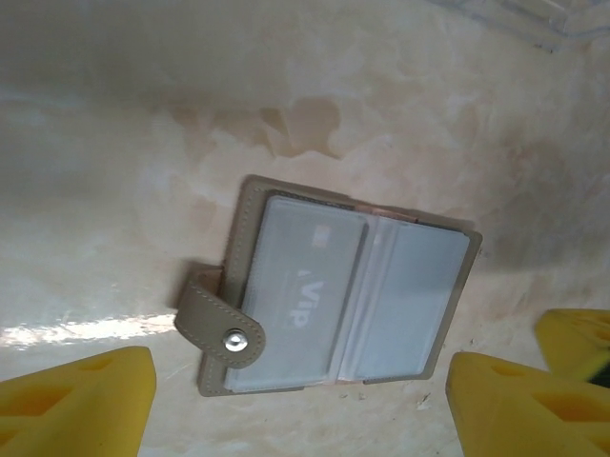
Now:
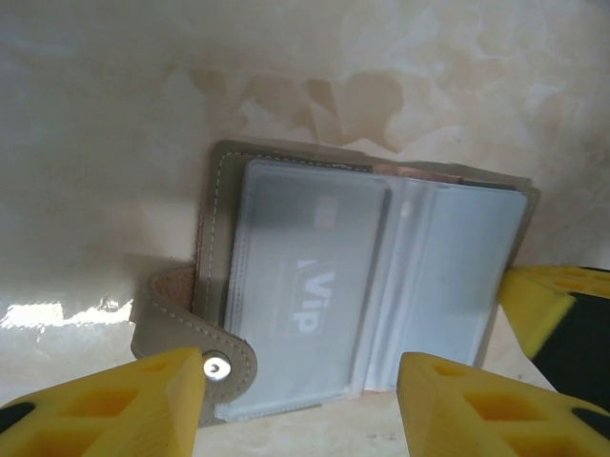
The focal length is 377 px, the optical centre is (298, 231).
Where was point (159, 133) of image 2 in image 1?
[150, 158]
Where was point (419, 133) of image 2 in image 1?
[357, 142]
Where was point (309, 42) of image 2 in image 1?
[260, 80]
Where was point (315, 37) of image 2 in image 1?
[265, 76]
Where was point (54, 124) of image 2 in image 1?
[72, 156]
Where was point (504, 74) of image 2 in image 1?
[424, 90]
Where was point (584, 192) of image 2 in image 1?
[508, 181]
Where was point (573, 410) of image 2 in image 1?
on the gripper
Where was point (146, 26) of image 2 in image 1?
[135, 80]
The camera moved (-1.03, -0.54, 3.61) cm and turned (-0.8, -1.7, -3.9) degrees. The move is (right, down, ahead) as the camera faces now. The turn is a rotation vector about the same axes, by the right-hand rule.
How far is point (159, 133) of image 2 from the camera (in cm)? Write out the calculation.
Match in image 1: (150, 158)
Lens distortion: small
Corrected for the turn = (150, 158) rotated by (0.8, 1.7, 3.9) degrees = (168, 144)
Shift in y = 144 - 133 = 11 px
Pixels from centre = 144 - 231 = -87 px
Depth = (focal length × move down - pixels from centre × move ahead) / shift = (377 × (-0.54) - (-87) × 3.61) / 11 = (-203.58 - (-314.07)) / 11 = 110.49 / 11 = 10.0 cm
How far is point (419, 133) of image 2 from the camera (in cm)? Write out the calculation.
Match in image 1: (357, 142)
Lens distortion: small
Corrected for the turn = (357, 142) rotated by (0.8, 1.7, 3.9) degrees = (375, 141)
Shift in x = 375 - 419 = -44 px
Pixels from centre = 375 - 298 = 77 px
Depth = (focal length × move right - pixels from centre × move ahead) / shift = (377 × (-1.03) - 77 × 3.61) / (-44) = (-388.31 - 277.97) / (-44) = -666.28 / (-44) = 15.1 cm
